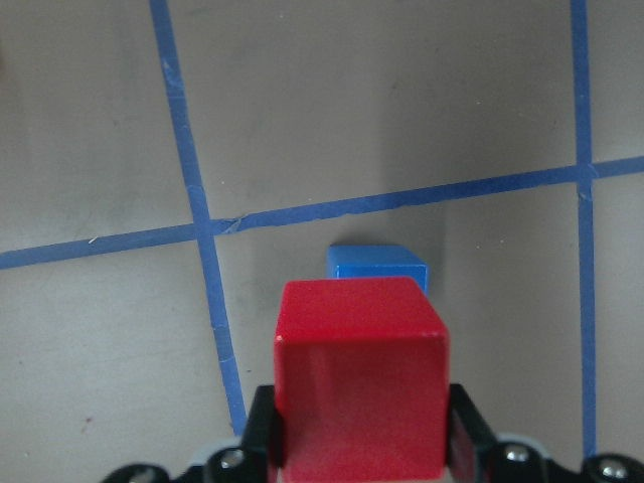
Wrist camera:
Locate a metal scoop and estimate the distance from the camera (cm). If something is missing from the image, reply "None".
None
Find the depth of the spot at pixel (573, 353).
Approx. 31.2 centimetres
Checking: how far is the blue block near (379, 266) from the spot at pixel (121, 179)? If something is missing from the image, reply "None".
Approx. 15.6 centimetres
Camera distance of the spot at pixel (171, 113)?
Approx. 26.4 centimetres
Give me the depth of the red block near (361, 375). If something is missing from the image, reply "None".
Approx. 13.4 centimetres
